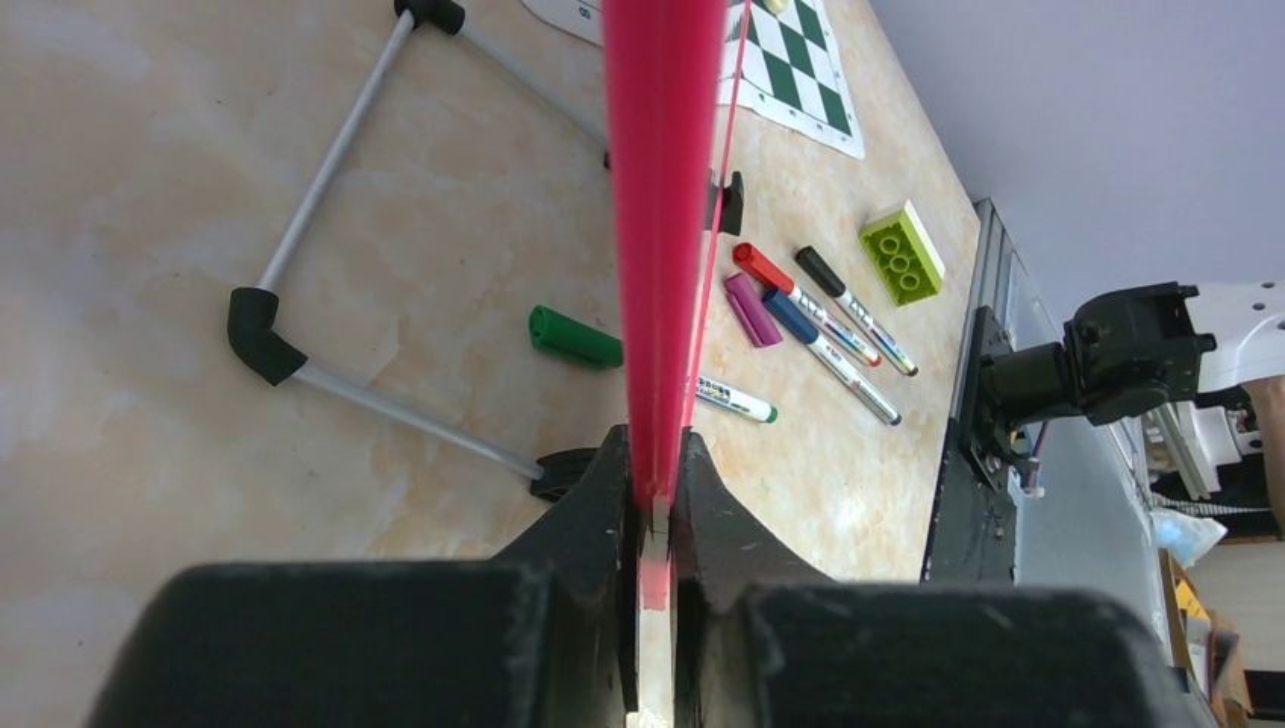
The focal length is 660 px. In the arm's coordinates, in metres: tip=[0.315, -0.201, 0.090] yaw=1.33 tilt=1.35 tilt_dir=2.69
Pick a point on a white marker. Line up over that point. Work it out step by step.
White marker: pixel (715, 393)
Where the gripper would land: (477, 501)
Gap right in the picture ≈ 0.109 m
Gap up in the picture ≈ 0.062 m
Picture right, in the arm's axes = (cos(yaw), sin(yaw)) = (cos(1.33), sin(1.33)) = (0.238, 0.971)
Picture up, in the arm's axes = (-sin(yaw), cos(yaw)) = (-0.971, 0.238)
Move = gap right × picture right + gap up × picture up = 0.109 × (0.238, 0.971) + 0.062 × (-0.971, 0.238) = (-0.034, 0.121) m
New position = tip + move = (0.315, -0.201) + (-0.034, 0.121) = (0.281, -0.080) m
Distance to move = √((-0.034)² + 0.121²) = 0.126 m
Lined up to begin with (within 0.02 m)? 0.126 ≥ 0.02, so no
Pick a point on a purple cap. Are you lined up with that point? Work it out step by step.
Purple cap: pixel (743, 296)
Where the gripper would land: (477, 501)
Gap right in the picture ≈ 0.133 m
Gap up in the picture ≈ 0.120 m
Picture right, in the arm's axes = (cos(yaw), sin(yaw)) = (cos(1.33), sin(1.33)) = (0.238, 0.971)
Picture up, in the arm's axes = (-sin(yaw), cos(yaw)) = (-0.971, 0.238)
Move = gap right × picture right + gap up × picture up = 0.133 × (0.238, 0.971) + 0.120 × (-0.971, 0.238) = (-0.085, 0.158) m
New position = tip + move = (0.315, -0.201) + (-0.085, 0.158) = (0.230, -0.043) m
Distance to move = √((-0.085)² + 0.158²) = 0.179 m
Lined up (within 0.02 m)? 0.179 ≥ 0.02, so no
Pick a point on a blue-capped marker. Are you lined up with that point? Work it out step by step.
Blue-capped marker: pixel (782, 310)
Where the gripper would land: (477, 501)
Gap right in the picture ≈ 0.165 m
Gap up in the picture ≈ 0.124 m
Picture right, in the arm's axes = (cos(yaw), sin(yaw)) = (cos(1.33), sin(1.33)) = (0.238, 0.971)
Picture up, in the arm's axes = (-sin(yaw), cos(yaw)) = (-0.971, 0.238)
Move = gap right × picture right + gap up × picture up = 0.165 × (0.238, 0.971) + 0.124 × (-0.971, 0.238) = (-0.081, 0.190) m
New position = tip + move = (0.315, -0.201) + (-0.081, 0.190) = (0.234, -0.011) m
Distance to move = √((-0.081)² + 0.190²) = 0.207 m
Lined up (within 0.02 m)? 0.207 ≥ 0.02, so no
